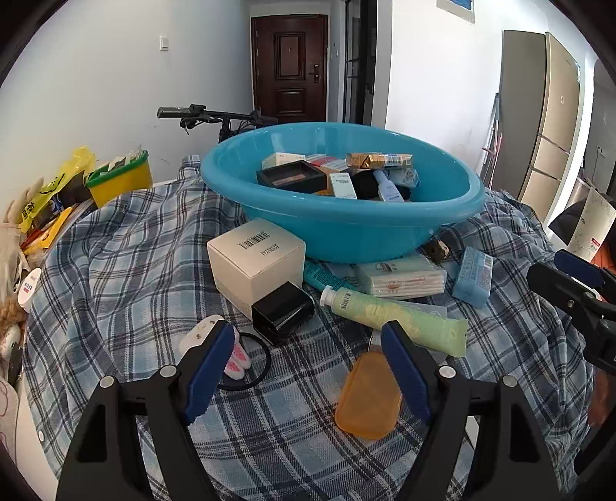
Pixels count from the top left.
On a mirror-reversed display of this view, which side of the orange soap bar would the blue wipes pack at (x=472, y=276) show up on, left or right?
Left.
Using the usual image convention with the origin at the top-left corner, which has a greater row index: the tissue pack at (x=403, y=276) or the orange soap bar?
The orange soap bar.
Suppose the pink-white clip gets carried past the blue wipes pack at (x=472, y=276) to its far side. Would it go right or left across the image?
Right.
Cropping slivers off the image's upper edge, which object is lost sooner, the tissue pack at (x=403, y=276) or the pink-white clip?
The tissue pack.
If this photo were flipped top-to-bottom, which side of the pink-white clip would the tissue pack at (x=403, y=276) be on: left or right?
Right.
